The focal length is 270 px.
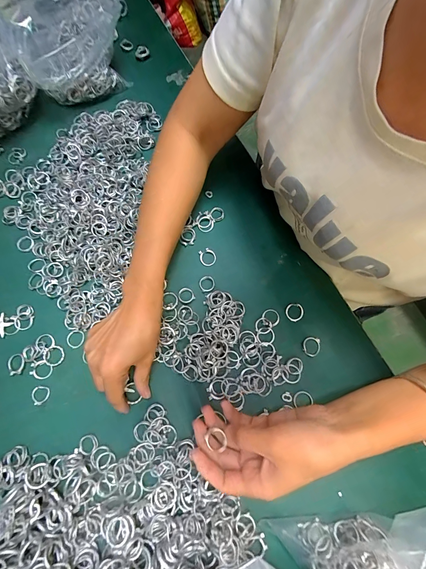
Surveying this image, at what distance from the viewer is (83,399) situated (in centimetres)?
32.5

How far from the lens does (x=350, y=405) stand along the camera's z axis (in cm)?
25.5

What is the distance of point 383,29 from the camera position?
15.9cm

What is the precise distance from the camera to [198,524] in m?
0.279

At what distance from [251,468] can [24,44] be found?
2.117ft

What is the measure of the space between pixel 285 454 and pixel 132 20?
777 millimetres

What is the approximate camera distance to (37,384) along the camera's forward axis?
32.6 cm

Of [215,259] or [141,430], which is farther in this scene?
[215,259]

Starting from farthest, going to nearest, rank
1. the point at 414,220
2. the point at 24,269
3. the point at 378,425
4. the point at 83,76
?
the point at 83,76, the point at 24,269, the point at 378,425, the point at 414,220

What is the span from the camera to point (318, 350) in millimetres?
338

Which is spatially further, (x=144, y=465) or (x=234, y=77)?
(x=144, y=465)

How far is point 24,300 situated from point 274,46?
390 mm

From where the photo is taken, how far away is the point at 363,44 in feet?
0.560

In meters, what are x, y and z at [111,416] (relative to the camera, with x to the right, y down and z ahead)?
(-0.117, 0.152, 0.321)

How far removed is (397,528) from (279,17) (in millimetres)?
425

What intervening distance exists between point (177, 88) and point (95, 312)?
401 millimetres

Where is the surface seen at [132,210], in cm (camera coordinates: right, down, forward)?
(-11.1, -10.1, 37.2)

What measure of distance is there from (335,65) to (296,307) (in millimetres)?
245

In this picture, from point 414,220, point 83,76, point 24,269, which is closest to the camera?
point 414,220

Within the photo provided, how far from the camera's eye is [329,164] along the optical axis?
0.217m

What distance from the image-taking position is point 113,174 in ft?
1.283

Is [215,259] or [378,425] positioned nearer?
[378,425]

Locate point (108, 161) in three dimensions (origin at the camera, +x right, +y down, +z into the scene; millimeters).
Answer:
(-161, -189, 413)
